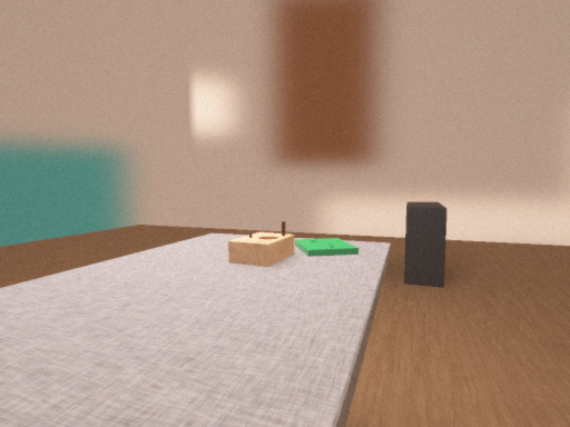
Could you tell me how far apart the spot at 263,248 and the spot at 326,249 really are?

15.7 centimeters.

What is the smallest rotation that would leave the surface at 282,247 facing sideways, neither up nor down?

0°.

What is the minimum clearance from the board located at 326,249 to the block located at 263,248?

2.3 centimeters.

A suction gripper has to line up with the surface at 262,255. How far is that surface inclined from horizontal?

90°.

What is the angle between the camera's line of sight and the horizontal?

5°.

